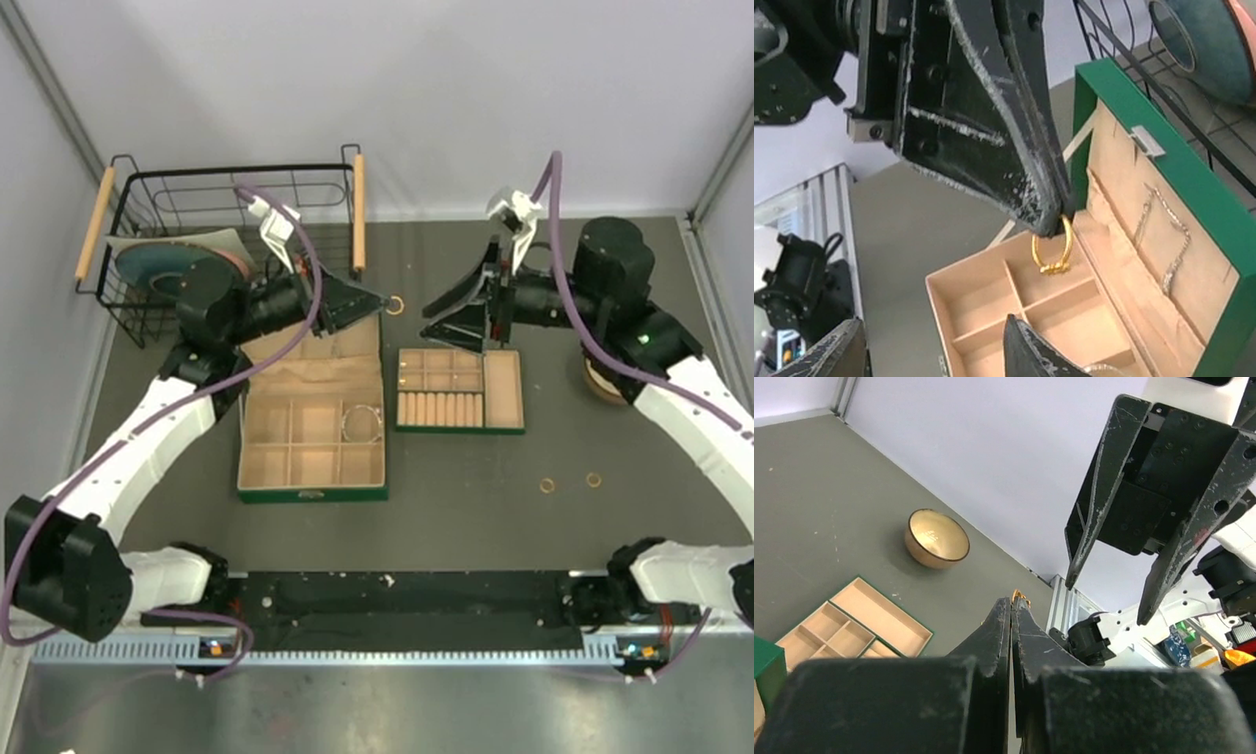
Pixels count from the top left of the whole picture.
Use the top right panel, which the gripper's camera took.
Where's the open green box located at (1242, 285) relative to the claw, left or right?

Right

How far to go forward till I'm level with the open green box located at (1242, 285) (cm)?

Roughly 8.5 centimetres

